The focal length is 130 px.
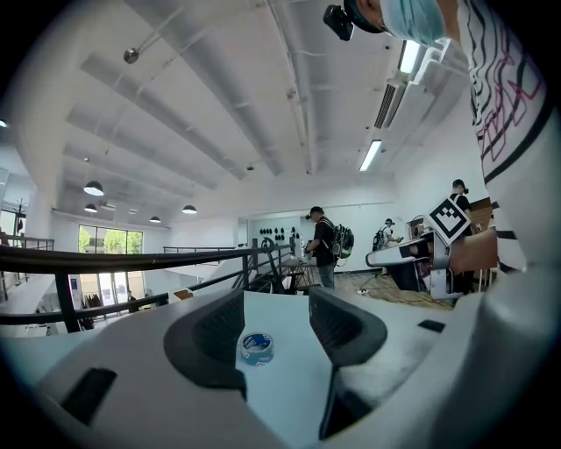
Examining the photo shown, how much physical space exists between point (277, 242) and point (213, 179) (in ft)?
13.38

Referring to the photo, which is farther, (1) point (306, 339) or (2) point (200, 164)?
(2) point (200, 164)

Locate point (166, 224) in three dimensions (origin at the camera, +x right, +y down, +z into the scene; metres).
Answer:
(-5.686, -0.055, 5.479)

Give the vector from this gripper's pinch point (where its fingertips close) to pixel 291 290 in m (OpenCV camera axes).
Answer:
(0.152, 0.833, 1.571)

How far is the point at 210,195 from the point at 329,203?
5.09 meters

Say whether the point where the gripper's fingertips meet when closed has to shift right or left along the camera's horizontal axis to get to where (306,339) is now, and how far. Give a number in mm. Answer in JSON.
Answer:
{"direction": "right", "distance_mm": 77}

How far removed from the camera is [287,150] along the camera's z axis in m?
3.65

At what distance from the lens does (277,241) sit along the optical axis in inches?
255.20

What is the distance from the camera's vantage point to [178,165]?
3674 millimetres

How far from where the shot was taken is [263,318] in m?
0.49

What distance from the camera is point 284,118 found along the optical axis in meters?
2.49

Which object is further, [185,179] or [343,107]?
[185,179]

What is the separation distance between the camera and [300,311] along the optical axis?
53.4 cm

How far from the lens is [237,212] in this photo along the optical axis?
5218 millimetres

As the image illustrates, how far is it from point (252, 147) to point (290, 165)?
165.1cm

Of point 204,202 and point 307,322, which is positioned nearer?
point 307,322

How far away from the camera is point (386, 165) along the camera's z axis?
3514 mm

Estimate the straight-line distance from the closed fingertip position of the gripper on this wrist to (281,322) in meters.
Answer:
0.48

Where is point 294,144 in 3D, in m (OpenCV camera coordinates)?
(0.404, -2.260, 3.358)

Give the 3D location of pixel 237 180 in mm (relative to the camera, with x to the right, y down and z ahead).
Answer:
(-1754, -1860, 5194)

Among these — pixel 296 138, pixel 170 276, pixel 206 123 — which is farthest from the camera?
pixel 170 276

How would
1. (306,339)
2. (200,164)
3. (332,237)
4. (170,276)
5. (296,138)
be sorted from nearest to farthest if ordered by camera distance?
(306,339)
(332,237)
(296,138)
(200,164)
(170,276)

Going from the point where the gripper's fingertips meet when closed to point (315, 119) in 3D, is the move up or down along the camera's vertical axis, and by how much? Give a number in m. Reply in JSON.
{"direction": "up", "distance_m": 2.244}

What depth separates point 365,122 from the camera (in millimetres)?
2239

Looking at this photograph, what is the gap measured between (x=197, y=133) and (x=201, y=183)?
2.36 metres

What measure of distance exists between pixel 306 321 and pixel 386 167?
532.2 cm

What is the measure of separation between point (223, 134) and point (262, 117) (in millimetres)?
1175
